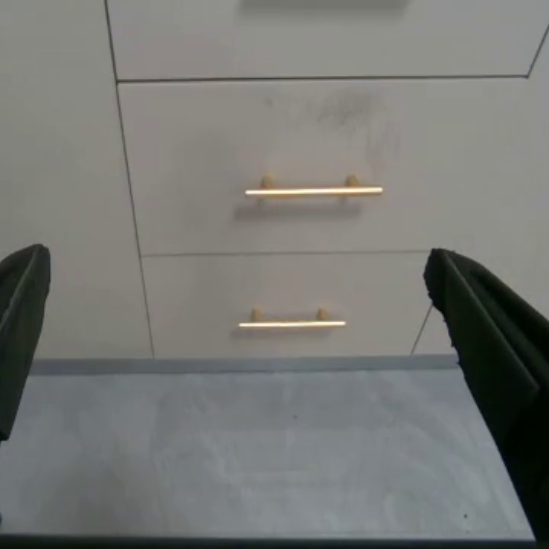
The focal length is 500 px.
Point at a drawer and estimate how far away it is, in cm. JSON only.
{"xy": [182, 38], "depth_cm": 45.3}
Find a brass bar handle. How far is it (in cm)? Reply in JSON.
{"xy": [351, 189], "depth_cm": 56.7}
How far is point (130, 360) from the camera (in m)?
0.827
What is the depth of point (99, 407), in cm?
77.9
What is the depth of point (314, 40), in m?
0.456
